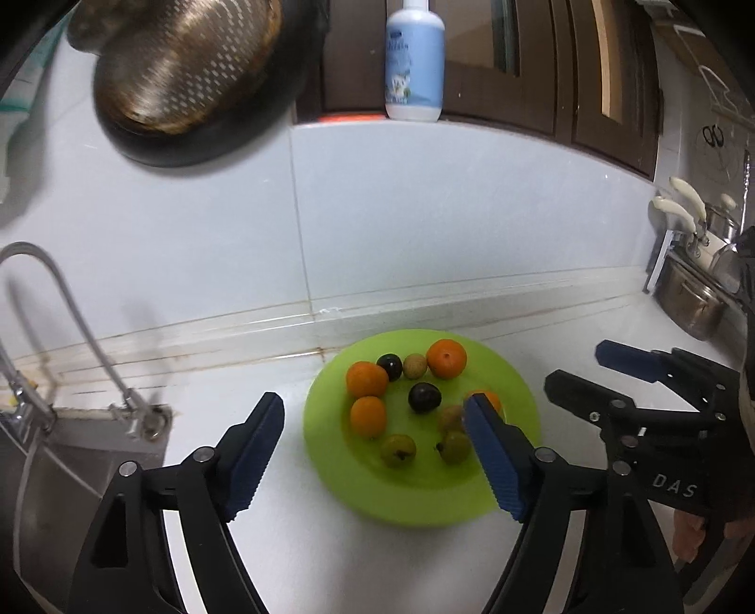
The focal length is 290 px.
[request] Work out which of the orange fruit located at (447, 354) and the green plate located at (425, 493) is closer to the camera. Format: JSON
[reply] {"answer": "green plate"}
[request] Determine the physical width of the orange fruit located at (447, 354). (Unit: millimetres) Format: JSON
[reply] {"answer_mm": 39}
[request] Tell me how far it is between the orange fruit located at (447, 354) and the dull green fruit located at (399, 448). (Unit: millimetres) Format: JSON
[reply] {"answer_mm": 110}
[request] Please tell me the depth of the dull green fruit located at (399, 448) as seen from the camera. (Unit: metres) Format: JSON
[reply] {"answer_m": 0.207}
